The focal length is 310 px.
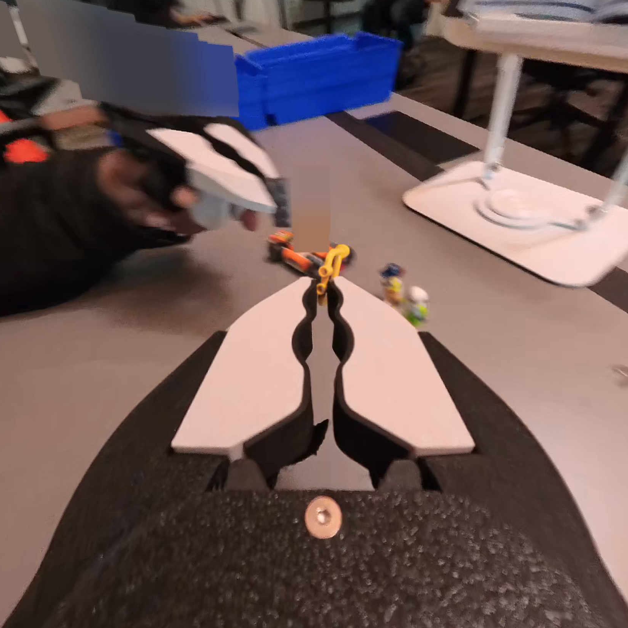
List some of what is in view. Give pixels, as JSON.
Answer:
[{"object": "orange lego car", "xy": [294, 254]}]

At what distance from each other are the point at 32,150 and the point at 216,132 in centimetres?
186.9

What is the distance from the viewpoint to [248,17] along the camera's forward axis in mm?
4156

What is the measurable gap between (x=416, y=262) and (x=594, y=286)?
6.27 inches

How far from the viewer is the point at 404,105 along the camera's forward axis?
2.089ft

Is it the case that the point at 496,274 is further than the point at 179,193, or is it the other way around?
the point at 496,274

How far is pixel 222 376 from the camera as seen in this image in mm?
82

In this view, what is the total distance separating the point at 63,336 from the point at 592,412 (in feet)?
1.47

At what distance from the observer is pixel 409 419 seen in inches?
2.76

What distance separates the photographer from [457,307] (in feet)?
0.91

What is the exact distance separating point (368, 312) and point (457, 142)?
53.4 cm

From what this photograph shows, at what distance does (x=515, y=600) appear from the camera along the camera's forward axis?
0.04 metres

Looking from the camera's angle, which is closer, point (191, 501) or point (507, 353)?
point (191, 501)

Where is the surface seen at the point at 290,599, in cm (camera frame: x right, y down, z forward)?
(-0.3, 3.8, 4.3)

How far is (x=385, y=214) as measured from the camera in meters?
0.38

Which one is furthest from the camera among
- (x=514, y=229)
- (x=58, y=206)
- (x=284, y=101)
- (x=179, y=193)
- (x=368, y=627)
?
(x=284, y=101)

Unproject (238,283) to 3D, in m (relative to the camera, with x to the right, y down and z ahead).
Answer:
(-0.080, -0.035, 0.331)

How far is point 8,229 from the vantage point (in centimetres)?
28.8
